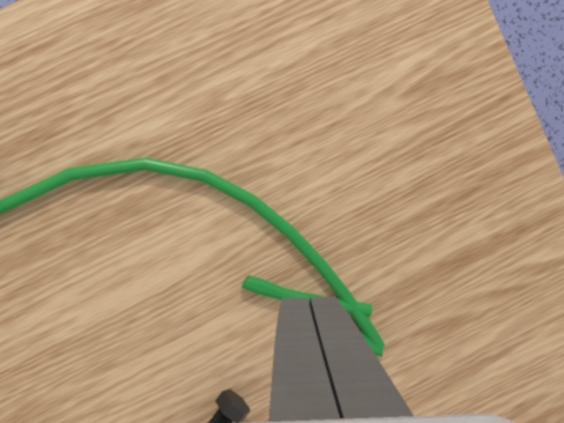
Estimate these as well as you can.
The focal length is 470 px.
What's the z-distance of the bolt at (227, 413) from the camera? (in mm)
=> Somewhere near 230 mm.
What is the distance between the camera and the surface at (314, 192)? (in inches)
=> The depth is 9.6 in.
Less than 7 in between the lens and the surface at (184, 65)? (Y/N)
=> N
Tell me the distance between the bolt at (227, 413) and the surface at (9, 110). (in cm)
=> I'd say 18.1 cm.
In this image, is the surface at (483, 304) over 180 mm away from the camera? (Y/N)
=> Y
